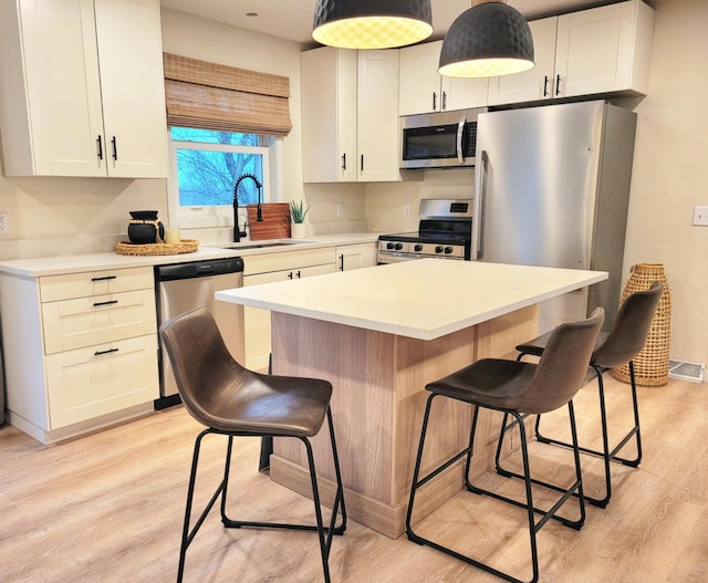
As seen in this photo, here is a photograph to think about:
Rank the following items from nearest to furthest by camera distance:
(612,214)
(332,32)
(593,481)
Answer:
(332,32), (593,481), (612,214)

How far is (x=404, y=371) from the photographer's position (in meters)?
1.97

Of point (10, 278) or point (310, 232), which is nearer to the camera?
point (10, 278)

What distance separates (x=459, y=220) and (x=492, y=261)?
77 centimetres

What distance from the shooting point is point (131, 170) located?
3221 millimetres

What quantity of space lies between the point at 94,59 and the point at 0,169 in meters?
0.77

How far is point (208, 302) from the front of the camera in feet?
10.9

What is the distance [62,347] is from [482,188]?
2.75 metres

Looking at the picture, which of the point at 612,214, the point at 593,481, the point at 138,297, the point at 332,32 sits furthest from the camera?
the point at 612,214

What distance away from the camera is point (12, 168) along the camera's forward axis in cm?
299

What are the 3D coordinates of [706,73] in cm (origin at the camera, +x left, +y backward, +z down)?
(-219, -353, -135)

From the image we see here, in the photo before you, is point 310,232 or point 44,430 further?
point 310,232

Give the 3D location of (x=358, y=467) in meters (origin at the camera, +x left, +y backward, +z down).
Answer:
(-0.02, -2.10, 0.65)

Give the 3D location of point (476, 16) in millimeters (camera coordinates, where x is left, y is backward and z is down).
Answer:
(-460, -2135, -1036)

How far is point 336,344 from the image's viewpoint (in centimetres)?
208

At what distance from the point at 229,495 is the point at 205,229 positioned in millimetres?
2204

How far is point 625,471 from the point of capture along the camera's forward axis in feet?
8.30

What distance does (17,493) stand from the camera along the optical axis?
237 centimetres

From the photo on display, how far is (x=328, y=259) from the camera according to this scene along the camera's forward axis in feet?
13.7

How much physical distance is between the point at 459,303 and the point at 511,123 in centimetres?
226

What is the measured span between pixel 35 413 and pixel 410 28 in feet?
8.26

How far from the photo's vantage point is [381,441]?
202 centimetres

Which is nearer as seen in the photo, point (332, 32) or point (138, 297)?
point (332, 32)
